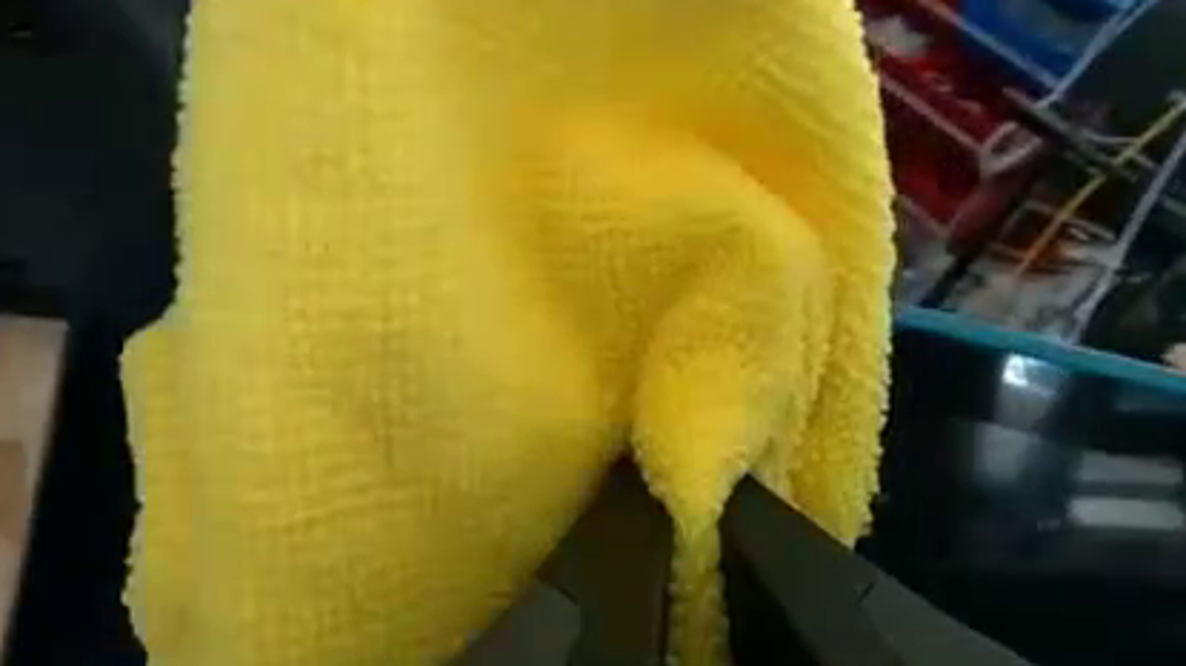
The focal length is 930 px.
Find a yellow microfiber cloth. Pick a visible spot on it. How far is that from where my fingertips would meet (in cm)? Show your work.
Where the fingertips would meet: at (695, 506), depth ≈ 10.9 cm
Yellow microfiber cloth: at (535, 181), depth ≈ 9.9 cm
Forward = object depth - fingertip depth = 9.9 - 10.9 = -1.0 cm
Right of the fingertips ≈ -1.8 cm
Down from the fingertips ≈ -3.6 cm
Total distance = sqrt(forward^2 + right^2 + down^2) = sqrt((-1.0)^2 + (-1.8)^2 + (-3.6)^2) = 4.1 cm
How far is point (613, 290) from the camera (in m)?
0.10
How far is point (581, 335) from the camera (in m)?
0.10
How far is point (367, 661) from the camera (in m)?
0.10
